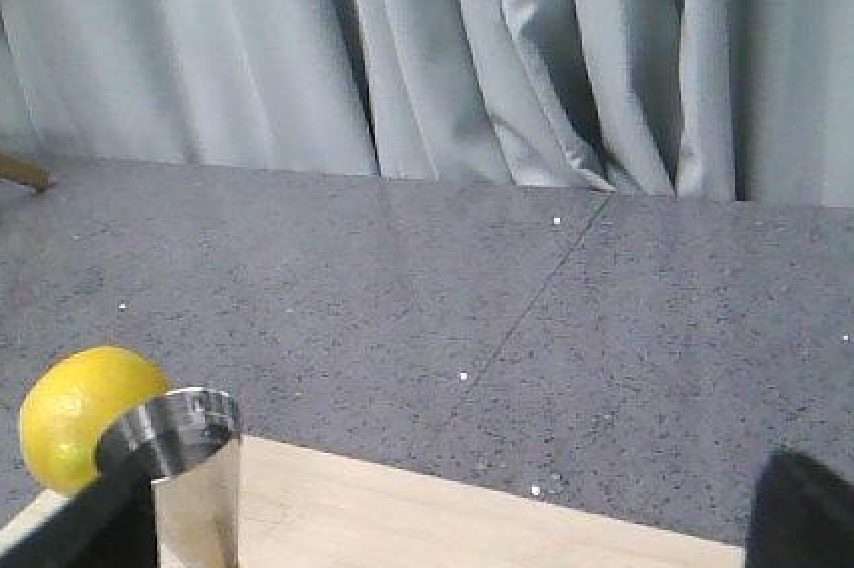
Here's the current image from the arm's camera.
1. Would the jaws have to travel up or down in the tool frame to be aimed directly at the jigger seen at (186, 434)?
down
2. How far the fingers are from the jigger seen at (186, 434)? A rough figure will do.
approx. 0.22 m
